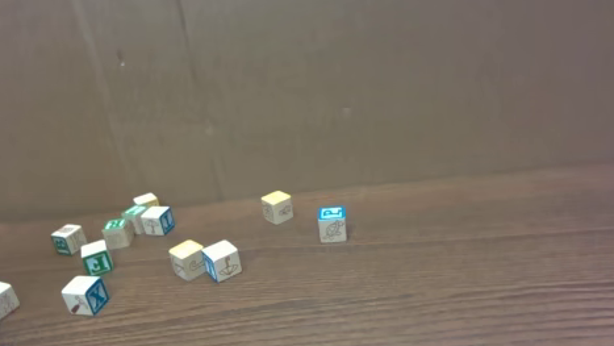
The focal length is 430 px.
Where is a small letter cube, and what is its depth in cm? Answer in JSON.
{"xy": [331, 213], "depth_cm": 48.3}
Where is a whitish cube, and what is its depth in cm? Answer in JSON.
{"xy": [222, 265], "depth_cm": 45.2}
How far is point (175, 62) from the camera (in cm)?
57.8
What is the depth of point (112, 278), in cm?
50.5
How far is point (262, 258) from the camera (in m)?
0.486
